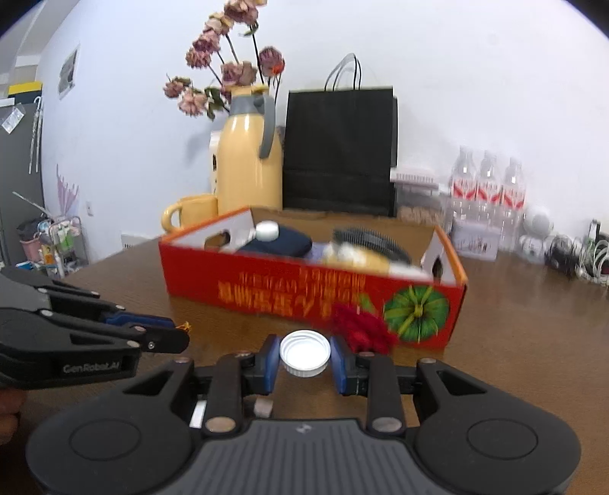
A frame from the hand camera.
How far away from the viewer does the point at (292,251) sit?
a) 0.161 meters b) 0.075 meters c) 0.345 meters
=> c
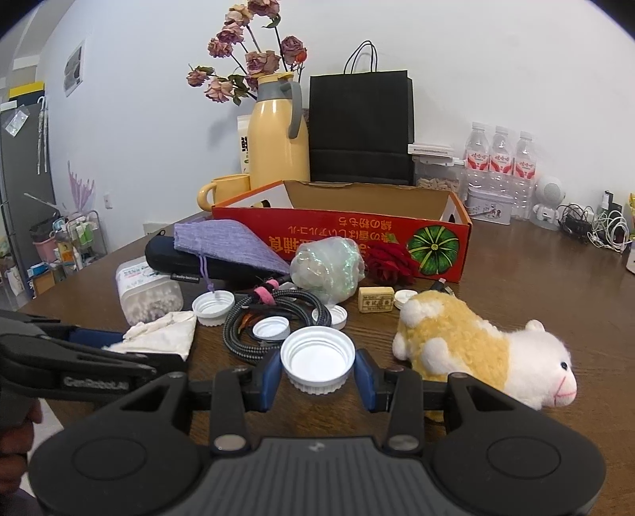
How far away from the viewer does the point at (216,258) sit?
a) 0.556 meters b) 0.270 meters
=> b
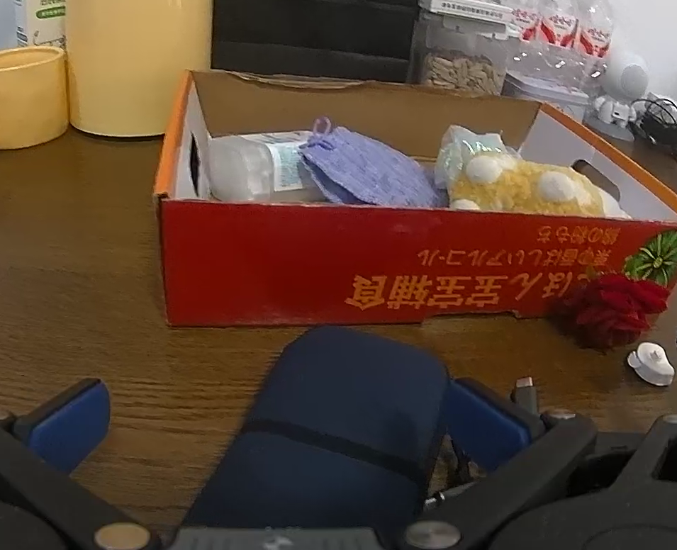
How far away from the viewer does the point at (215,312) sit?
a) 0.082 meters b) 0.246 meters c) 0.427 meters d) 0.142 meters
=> b
